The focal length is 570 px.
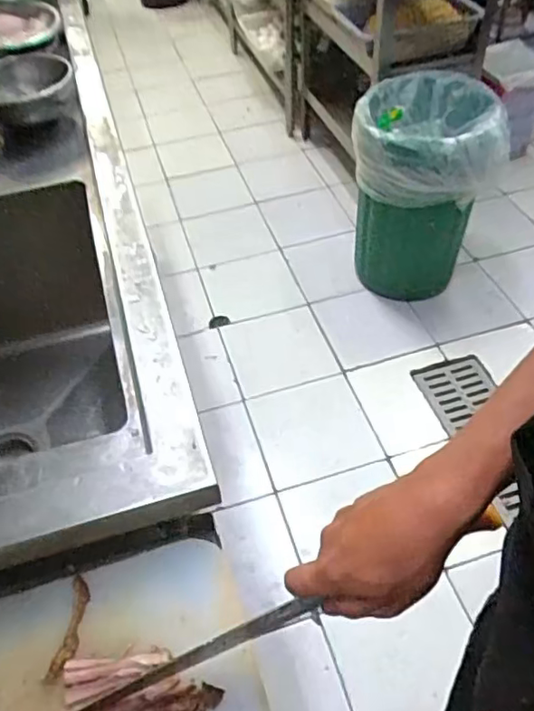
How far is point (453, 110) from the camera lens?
1479 mm

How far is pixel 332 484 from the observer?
1390 mm

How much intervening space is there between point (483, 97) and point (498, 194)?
0.57 m

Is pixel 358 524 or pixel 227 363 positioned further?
pixel 227 363

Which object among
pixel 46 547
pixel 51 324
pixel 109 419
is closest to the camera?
pixel 46 547

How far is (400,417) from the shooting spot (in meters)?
1.53

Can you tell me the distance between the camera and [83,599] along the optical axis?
0.48m

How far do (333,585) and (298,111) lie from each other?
241.8 cm

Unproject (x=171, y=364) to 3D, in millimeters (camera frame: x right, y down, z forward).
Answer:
(-97, 9, 581)

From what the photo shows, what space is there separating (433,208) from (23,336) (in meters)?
1.07

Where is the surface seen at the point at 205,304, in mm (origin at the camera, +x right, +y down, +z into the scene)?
(-202, -166, 1859)

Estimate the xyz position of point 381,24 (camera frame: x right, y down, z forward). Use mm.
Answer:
(338, -975, 1685)

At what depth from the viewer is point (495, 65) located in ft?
6.24

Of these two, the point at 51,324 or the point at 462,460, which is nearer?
the point at 462,460

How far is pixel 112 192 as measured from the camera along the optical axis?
79.6 centimetres

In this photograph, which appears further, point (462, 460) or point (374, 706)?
point (374, 706)

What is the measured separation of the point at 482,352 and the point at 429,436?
0.33 m

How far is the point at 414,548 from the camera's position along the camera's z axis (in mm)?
366

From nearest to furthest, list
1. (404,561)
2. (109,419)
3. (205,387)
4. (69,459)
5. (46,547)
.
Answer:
1. (404,561)
2. (46,547)
3. (69,459)
4. (109,419)
5. (205,387)

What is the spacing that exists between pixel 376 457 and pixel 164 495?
1.05 metres

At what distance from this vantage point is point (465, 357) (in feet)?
5.37

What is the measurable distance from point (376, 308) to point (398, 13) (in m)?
0.86

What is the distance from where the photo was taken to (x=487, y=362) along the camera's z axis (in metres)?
1.63
